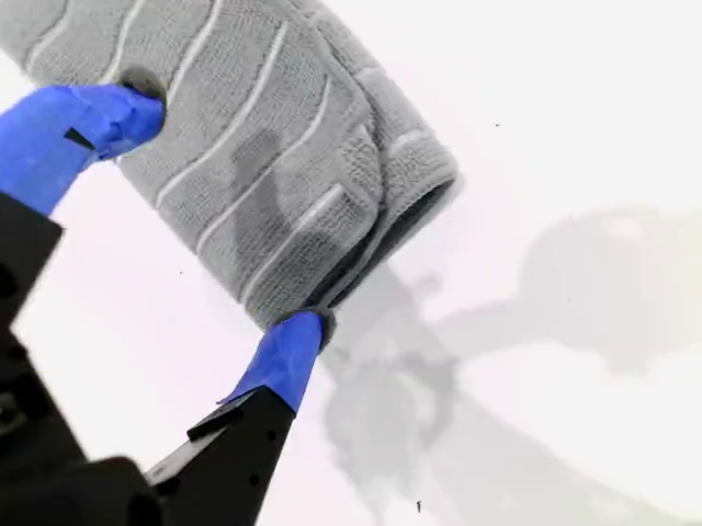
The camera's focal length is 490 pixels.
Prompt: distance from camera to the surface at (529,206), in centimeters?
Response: About 15.0 cm.

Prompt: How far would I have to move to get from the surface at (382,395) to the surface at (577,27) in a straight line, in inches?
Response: My estimate is 5.3 in.

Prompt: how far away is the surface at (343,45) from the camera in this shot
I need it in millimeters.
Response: Close to 142 mm.

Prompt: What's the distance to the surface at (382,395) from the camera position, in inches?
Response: About 7.3 in from the camera.

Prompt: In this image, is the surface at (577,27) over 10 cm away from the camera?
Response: Yes

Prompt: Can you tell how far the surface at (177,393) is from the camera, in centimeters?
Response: 20.3 cm from the camera.

